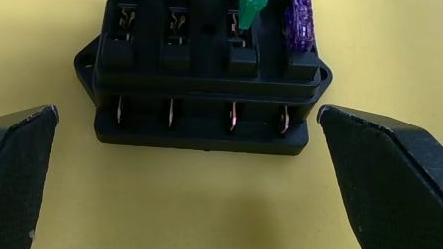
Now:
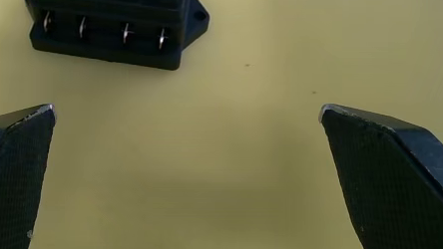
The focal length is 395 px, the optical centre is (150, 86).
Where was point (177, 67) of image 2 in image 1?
[301, 150]
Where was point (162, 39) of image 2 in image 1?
[287, 122]
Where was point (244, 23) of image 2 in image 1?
[373, 74]
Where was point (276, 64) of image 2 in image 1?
[433, 132]
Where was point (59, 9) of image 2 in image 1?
[138, 93]
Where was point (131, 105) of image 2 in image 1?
[252, 217]
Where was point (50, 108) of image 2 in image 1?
on the gripper
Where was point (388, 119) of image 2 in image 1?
on the gripper
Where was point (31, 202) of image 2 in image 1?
on the gripper
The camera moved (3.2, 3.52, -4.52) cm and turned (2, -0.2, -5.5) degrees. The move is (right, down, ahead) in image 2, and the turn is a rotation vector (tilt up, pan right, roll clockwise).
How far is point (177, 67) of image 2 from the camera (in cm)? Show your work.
In image 1: (301, 150)
Lens distortion: small
Without the rotation = (301, 150) rotated by (-2, 0.2, 5.5) degrees = (296, 179)
Shift in x = 296 - 177 = 119 px
Pixels from centre = 296 - 150 = 146 px
Depth = (focal length * move right - pixels from centre * move ahead) / shift = (395 * 3.2 - 146 * (-4.52)) / 119 = (1264 - (-659.92)) / 119 = 1923.92 / 119 = 16.2 cm
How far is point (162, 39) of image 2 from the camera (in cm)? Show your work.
In image 1: (287, 122)
Lens distortion: small
Without the rotation = (287, 122) rotated by (-2, 0.2, 5.5) degrees = (284, 149)
Shift in x = 284 - 162 = 122 px
Pixels from centre = 284 - 150 = 134 px
Depth = (focal length * move right - pixels from centre * move ahead) / shift = (395 * 3.2 - 134 * (-4.52)) / 122 = (1264 - (-605.68)) / 122 = 1869.68 / 122 = 15.3 cm
